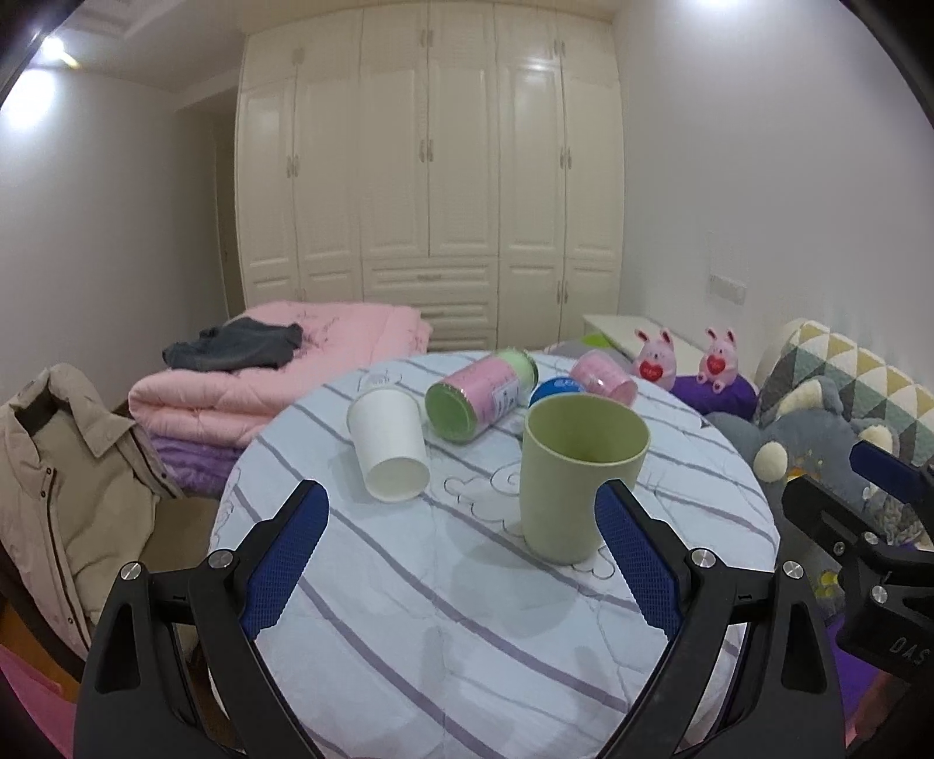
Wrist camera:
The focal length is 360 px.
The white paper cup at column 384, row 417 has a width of 6 centimeters.
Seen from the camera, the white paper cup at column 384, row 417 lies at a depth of 30 centimeters.
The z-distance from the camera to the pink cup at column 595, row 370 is 40 centimeters.
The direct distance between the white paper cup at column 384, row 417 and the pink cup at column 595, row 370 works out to 25 centimeters.
